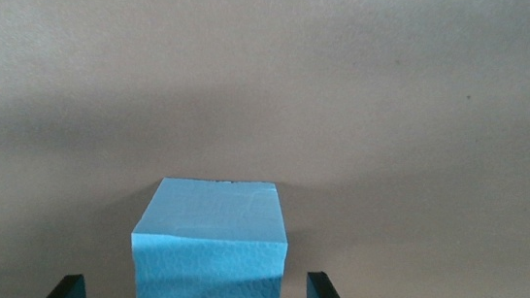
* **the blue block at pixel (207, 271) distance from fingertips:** 2.5 centimeters.
